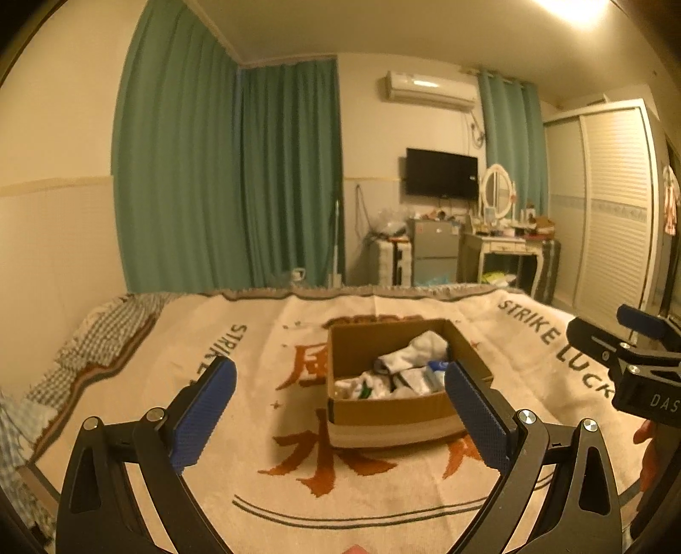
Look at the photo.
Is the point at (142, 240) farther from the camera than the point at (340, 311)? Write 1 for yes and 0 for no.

1

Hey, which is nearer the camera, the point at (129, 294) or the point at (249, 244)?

the point at (129, 294)

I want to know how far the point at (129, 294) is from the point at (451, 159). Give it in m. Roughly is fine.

2.5 meters

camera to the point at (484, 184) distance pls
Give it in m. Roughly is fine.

2.1 meters

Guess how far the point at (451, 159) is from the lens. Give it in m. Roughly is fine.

2.0 meters

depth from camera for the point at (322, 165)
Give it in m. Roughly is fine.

2.2 meters

